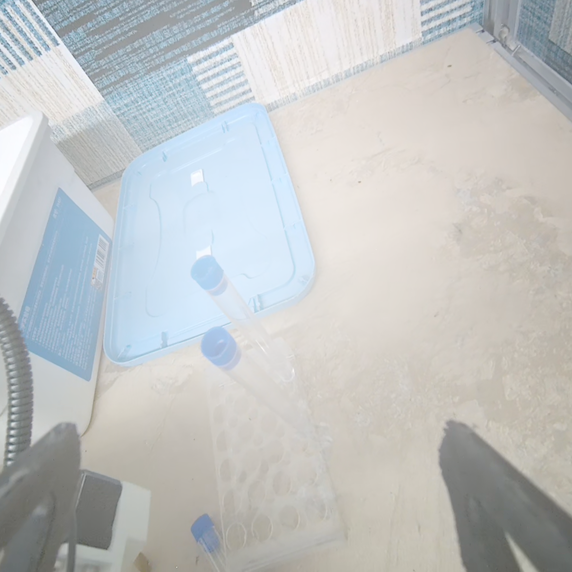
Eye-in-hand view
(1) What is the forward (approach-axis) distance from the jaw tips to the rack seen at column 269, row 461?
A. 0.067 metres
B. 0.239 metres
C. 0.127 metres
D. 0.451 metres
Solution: C. 0.127 metres
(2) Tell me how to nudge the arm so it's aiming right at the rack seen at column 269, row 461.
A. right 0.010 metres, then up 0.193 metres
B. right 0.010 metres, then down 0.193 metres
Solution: B. right 0.010 metres, then down 0.193 metres
